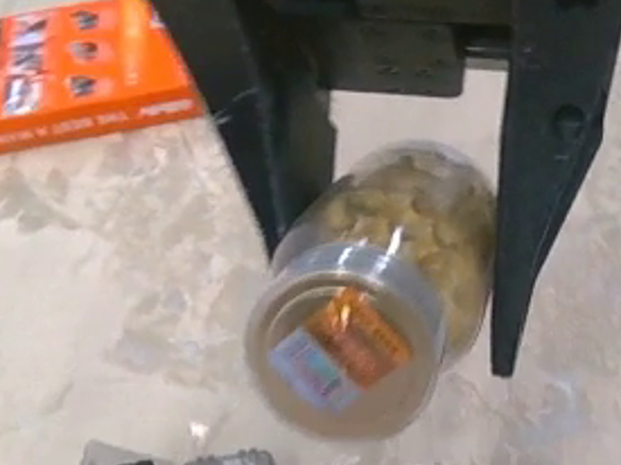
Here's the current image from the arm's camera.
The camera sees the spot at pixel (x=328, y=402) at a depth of 18.0 cm.
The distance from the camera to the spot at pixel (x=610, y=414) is 36.6 cm.
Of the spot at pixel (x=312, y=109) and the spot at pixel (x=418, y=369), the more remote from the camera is the spot at pixel (x=312, y=109).
